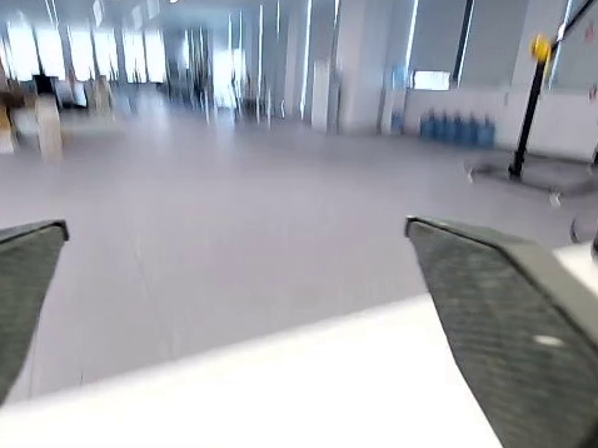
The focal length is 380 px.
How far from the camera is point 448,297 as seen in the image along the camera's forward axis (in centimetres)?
8.4

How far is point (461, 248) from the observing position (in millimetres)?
80

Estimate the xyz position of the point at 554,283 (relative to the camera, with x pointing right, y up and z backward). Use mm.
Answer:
(39, -9, -63)

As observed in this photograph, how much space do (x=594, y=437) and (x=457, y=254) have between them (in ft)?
0.116

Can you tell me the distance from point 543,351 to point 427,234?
35 mm

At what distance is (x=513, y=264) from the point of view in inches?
2.63

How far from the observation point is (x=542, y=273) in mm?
64

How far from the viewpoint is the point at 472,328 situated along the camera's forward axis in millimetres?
76

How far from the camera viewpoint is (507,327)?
0.221 ft

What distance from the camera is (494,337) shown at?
0.070 m

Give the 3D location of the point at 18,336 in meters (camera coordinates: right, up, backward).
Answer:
(-0.056, -0.023, -0.072)

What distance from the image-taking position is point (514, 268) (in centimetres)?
6.6

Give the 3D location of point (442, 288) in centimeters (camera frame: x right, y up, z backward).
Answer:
(3.1, -1.4, -8.6)

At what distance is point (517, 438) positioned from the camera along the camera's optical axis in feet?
0.218
